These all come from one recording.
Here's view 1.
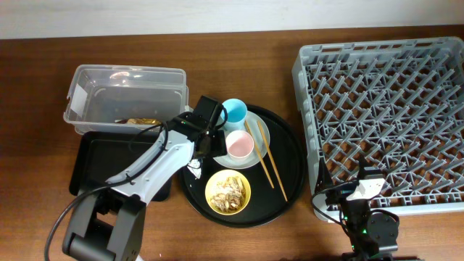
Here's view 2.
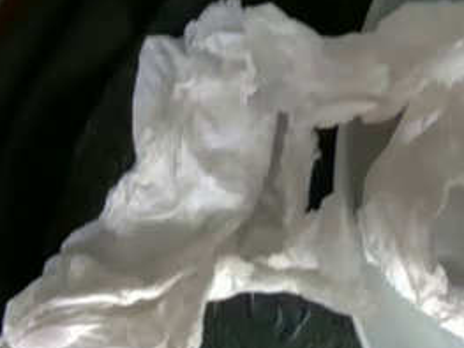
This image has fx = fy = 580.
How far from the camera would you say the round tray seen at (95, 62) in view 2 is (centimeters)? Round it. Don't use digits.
Thirteen centimetres.
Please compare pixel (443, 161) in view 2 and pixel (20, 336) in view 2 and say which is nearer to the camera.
Pixel (443, 161) in view 2.
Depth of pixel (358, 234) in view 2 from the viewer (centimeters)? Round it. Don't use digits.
Twelve centimetres.
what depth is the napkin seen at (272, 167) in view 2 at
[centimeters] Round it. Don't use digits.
Eleven centimetres.
